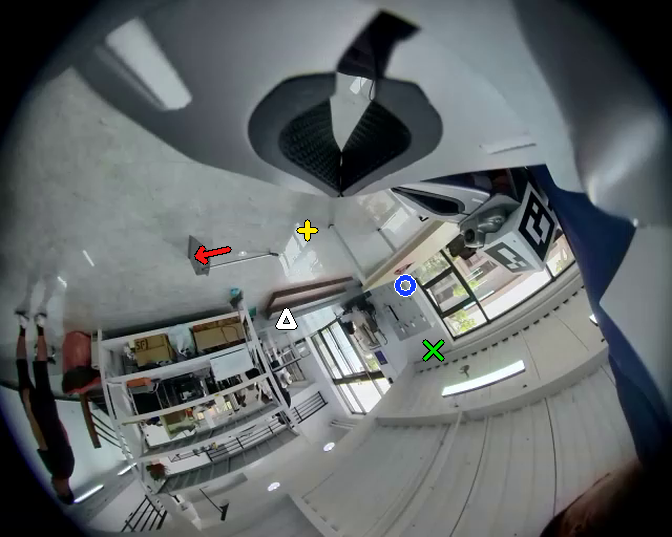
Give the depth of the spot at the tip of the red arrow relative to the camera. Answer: 0.89 m
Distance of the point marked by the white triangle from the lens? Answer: 2.77 m
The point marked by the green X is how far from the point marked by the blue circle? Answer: 1.97 m
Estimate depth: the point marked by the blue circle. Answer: 3.48 m
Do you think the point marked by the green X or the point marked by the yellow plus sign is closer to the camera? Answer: the point marked by the yellow plus sign
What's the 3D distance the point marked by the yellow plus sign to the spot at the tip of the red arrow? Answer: 0.94 m
